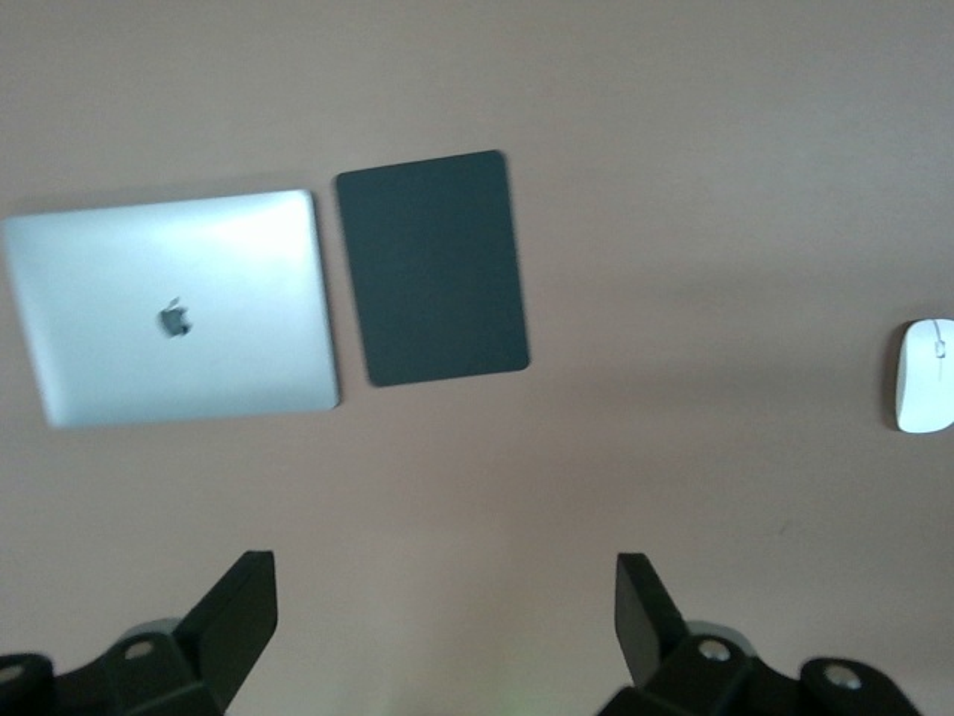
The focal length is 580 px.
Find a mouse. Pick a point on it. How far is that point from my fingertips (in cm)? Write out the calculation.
Where the fingertips would meet: at (445, 583), depth ≈ 16.4 cm
Mouse: at (926, 364), depth ≈ 54.3 cm
Forward = object depth - fingertip depth = 54.3 - 16.4 = 37.9 cm
Right of the fingertips ≈ 43.2 cm
Down from the fingertips ≈ -6.2 cm
Straight-line distance = √(forward² + right² + down²) = √(37.9² + 43.2² + (-6.2)²) = 57.8 cm
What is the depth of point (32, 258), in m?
0.557
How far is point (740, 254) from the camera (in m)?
0.545
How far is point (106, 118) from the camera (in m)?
0.531
